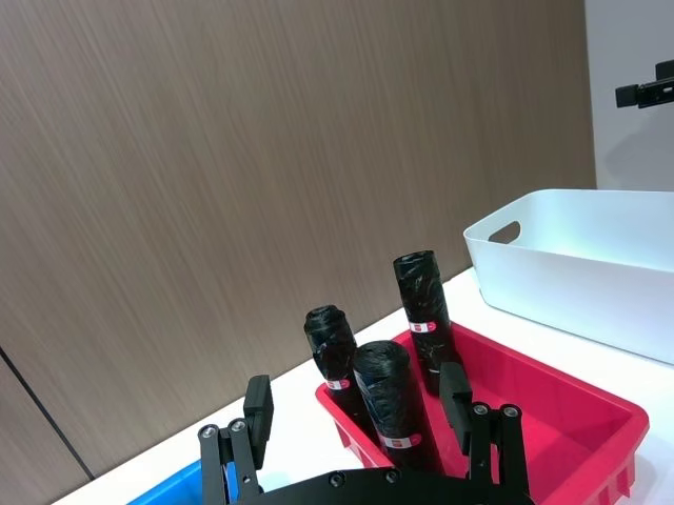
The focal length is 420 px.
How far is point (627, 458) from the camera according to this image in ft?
0.911

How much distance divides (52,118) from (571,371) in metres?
0.620

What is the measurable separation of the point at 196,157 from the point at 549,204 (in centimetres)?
53.1

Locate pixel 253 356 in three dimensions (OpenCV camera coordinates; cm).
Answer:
(-12.0, 15.4, 58.1)

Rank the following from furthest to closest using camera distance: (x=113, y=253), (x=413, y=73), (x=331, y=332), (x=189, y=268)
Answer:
(x=413, y=73), (x=189, y=268), (x=113, y=253), (x=331, y=332)

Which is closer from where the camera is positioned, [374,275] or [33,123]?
[33,123]

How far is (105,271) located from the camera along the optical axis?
1.572ft

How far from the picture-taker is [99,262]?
1.558ft

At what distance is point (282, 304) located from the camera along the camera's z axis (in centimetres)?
58.8

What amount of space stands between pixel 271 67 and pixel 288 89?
0.033 m

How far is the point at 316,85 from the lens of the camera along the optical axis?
0.553 meters

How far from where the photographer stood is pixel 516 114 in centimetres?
72.4

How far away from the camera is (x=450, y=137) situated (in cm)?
66.8

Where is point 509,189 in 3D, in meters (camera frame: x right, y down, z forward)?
(0.308, -0.103, 0.749)

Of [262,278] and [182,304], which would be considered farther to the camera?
[262,278]

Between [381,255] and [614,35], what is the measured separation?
0.577m

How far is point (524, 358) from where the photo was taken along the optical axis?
0.391 metres

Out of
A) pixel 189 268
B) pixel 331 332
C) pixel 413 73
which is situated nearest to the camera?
pixel 331 332

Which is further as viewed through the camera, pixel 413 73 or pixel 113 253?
pixel 413 73

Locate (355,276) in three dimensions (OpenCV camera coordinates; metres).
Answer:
(0.025, 0.045, 0.635)

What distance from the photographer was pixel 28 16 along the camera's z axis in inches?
16.11

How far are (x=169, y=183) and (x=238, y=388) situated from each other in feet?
0.966

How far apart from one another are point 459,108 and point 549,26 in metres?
0.244
